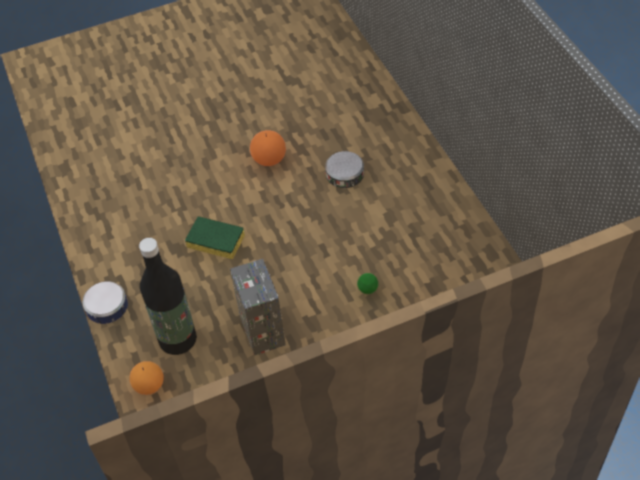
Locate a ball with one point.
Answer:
(367, 283)

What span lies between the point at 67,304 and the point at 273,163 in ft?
3.955

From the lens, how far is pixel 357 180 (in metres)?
2.097

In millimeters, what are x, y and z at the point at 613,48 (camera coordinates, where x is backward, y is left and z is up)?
(-3640, -1109, 724)

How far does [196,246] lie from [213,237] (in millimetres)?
40

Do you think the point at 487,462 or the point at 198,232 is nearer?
the point at 487,462

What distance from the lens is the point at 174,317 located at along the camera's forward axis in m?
1.772

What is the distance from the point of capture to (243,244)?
2.026 meters

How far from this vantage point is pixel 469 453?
5.383ft

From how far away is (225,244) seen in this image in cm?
199.4

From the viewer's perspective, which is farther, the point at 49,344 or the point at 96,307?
the point at 49,344

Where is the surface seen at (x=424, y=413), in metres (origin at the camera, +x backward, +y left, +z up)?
(-1.450, -0.157, -0.261)

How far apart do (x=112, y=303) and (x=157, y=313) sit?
19.1 centimetres

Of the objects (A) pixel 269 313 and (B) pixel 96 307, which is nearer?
(A) pixel 269 313

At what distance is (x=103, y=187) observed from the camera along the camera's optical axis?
2.146 metres

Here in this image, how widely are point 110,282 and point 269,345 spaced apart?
1.173ft

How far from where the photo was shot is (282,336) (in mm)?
1839

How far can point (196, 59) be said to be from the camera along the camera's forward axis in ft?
7.854
